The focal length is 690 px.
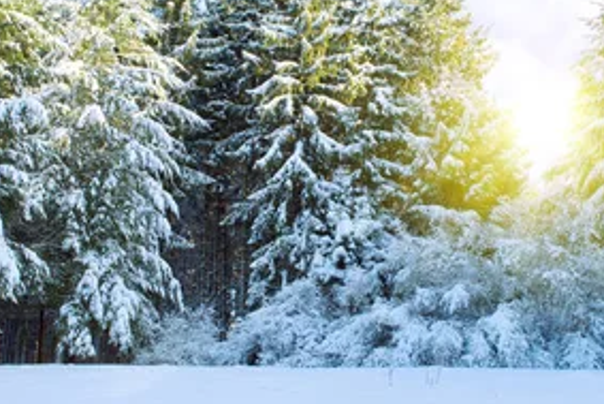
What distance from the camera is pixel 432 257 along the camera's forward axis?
16.0 m

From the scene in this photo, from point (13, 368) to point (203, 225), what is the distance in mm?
16741

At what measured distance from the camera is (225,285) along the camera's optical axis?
84.9 feet

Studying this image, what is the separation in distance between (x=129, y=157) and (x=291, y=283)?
5772 mm

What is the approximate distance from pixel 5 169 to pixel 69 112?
2.63m

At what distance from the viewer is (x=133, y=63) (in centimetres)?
2072

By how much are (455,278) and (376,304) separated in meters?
2.14

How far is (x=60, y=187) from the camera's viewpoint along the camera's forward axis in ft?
60.5

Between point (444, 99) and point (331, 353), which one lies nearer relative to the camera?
point (331, 353)

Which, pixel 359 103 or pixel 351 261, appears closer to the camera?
pixel 351 261

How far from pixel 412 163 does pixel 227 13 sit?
10356mm

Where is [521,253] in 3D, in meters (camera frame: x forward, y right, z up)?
(14.67, 4.68, -1.07)

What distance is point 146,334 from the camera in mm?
19264

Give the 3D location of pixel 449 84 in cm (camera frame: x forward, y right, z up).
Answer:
(2082, 457, 364)

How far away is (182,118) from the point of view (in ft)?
71.3

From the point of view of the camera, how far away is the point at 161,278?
64.5 ft

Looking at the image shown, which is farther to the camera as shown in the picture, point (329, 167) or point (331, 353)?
point (329, 167)

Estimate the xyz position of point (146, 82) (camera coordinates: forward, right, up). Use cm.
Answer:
(1936, -443, 341)

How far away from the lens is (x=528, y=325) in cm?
1456

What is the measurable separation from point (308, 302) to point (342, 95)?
7.19 metres

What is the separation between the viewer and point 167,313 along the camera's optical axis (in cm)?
2249
